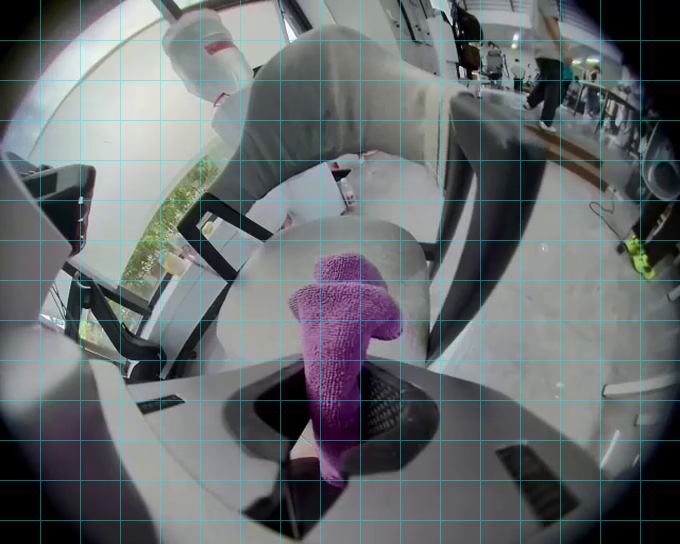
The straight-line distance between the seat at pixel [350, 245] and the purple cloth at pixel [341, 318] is 9 in.
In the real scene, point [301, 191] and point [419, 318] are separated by 32 in, point to point.
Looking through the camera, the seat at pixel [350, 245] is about 12 in away.
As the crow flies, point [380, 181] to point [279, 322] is 49 in.
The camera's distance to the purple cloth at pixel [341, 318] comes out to 3 in.
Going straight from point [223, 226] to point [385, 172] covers 49 in.
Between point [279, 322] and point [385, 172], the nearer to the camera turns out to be point [279, 322].
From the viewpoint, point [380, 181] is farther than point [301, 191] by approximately 13 in.
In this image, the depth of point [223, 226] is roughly 35 in.
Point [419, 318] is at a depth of 7 in.
